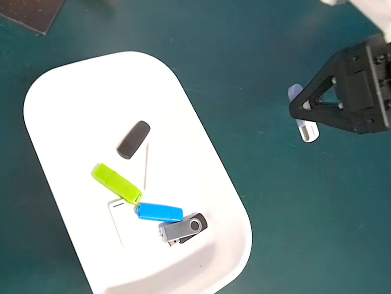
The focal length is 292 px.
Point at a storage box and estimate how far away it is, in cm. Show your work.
Location: (31, 113)
Edges: (61, 216), (216, 152)
Apparent size = √((216 - 61)² + (216 - 152)²) = 168 px
True size ≈ 15.9 cm
Distance from the camera = focal length × true size / apparent size = 292 × 15.9 / 168 = 27.6 cm
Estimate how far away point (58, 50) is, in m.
0.356
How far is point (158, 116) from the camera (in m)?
0.354
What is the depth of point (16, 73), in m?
0.332
